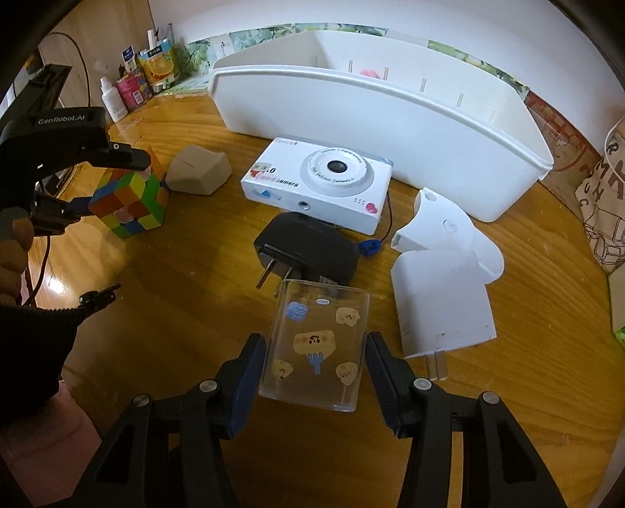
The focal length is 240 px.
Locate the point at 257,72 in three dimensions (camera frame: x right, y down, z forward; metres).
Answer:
(-0.047, -0.160, 0.134)

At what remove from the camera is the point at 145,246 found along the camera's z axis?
0.167m

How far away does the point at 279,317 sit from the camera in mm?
114

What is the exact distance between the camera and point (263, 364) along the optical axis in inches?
4.12

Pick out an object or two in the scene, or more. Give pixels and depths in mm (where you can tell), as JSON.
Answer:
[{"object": "wooden table", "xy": [195, 273], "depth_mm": 155}, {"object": "clear sticker-decorated case", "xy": [316, 344]}, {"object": "white plastic holder", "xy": [437, 224], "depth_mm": 144}, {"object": "beige wedge-shaped block", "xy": [197, 169], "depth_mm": 167}, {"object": "long white bin", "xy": [390, 117], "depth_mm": 130}, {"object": "black plug adapter", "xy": [308, 250], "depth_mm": 132}]

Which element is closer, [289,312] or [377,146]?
[289,312]

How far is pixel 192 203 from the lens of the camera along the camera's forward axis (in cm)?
18.2

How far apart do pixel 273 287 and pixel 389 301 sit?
0.073m

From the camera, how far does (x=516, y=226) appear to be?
0.554 ft

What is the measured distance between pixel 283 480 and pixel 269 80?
10.79 inches

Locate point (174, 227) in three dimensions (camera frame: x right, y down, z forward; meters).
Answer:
(-0.119, -0.041, 0.173)

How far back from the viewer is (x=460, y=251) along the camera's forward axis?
0.414 feet

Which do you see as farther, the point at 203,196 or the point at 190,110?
the point at 190,110

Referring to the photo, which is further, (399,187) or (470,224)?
(399,187)

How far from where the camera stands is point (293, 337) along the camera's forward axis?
0.358 feet

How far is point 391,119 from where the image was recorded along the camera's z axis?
132 millimetres

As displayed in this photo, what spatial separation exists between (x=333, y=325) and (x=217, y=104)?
0.237 m

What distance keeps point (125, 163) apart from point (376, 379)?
20.8 centimetres
